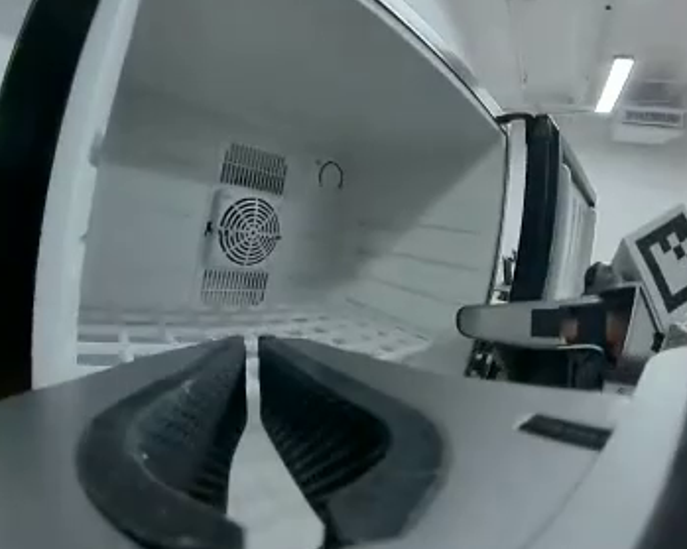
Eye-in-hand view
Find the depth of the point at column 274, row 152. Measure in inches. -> approximately 12.4 in
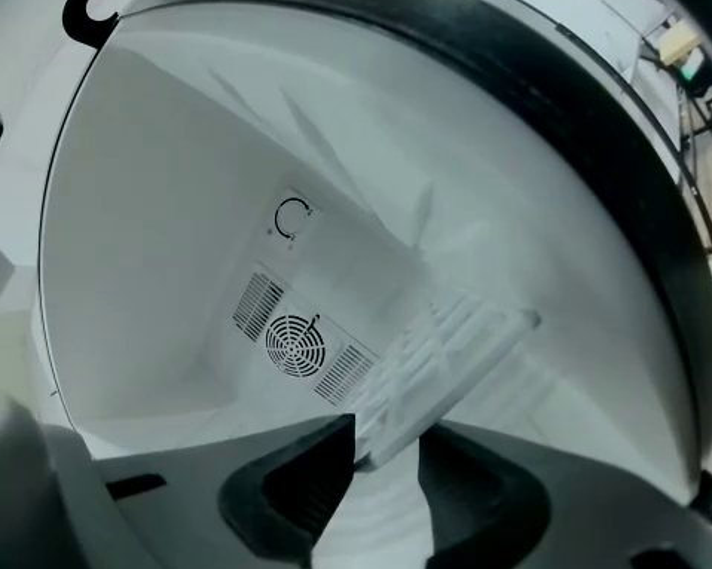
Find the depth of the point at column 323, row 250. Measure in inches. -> approximately 9.5 in
